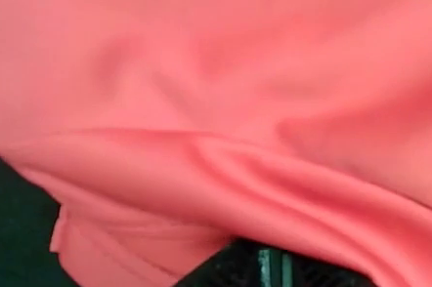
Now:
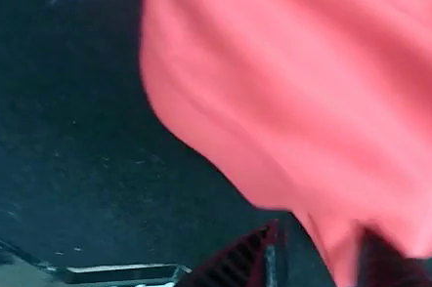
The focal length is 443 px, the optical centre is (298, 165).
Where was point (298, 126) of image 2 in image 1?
hidden
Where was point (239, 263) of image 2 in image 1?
on the gripper
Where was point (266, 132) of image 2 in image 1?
out of view
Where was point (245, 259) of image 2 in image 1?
on the gripper
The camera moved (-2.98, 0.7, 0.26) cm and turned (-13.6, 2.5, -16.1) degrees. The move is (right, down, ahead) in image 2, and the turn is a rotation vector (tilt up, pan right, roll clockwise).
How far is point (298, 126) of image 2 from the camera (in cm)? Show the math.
Same point in image 1: hidden, so can't triangulate
Depth by eye ≈ 12.6 cm
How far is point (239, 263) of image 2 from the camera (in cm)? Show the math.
Same point in image 1: it moves with the camera, so can't triangulate
Depth by eye ≈ 11.1 cm
